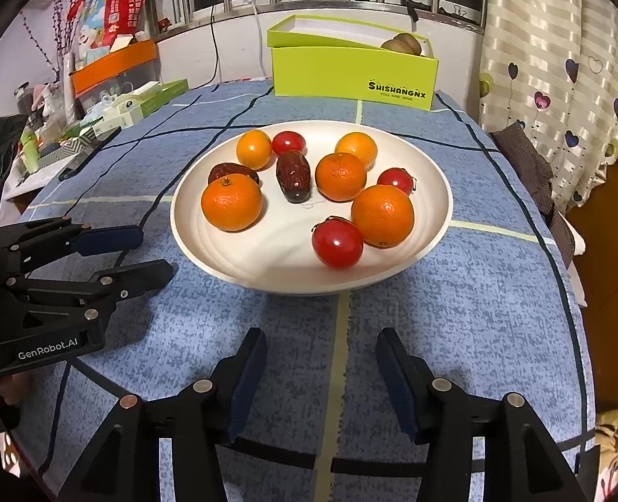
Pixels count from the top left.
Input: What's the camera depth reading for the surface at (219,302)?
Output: Maybe 5.4 inches.
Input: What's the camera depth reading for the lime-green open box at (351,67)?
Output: Maybe 13.4 inches.
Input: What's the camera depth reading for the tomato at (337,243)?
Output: Maybe 5.3 inches.
